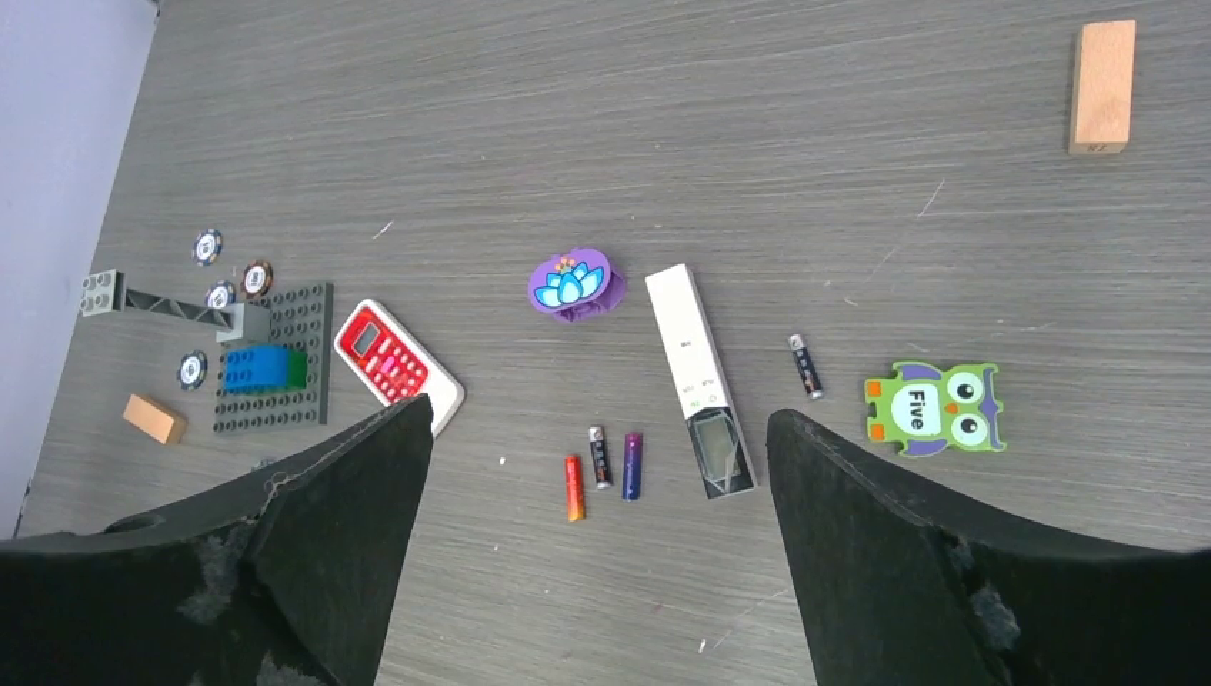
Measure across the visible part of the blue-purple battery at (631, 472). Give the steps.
True span: about 4.3 cm
Endpoints: (630, 499), (634, 434)
Span in pixels = sqrt((634 - 630)^2 + (499 - 434)^2) = 65 px
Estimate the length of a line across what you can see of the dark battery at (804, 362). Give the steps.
True span: about 4.2 cm
Endpoints: (793, 335), (818, 397)
Span in pixels = sqrt((818 - 793)^2 + (397 - 335)^2) = 67 px
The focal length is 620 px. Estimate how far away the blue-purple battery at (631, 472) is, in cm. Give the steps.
Distance = focal length * true span / span in pixels = 620 * 4.3 / 65 = 41.0 cm
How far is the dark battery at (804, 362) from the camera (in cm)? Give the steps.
Distance = focal length * true span / span in pixels = 620 * 4.2 / 67 = 38.9 cm
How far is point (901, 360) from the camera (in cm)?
37.3
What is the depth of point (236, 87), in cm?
67.4
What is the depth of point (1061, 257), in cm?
35.4
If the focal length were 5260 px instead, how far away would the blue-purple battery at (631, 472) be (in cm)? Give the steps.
Distance = focal length * true span / span in pixels = 5260 * 4.3 / 65 = 348.0 cm
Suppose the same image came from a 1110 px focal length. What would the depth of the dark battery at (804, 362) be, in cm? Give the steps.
Distance = focal length * true span / span in pixels = 1110 * 4.2 / 67 = 69.6 cm
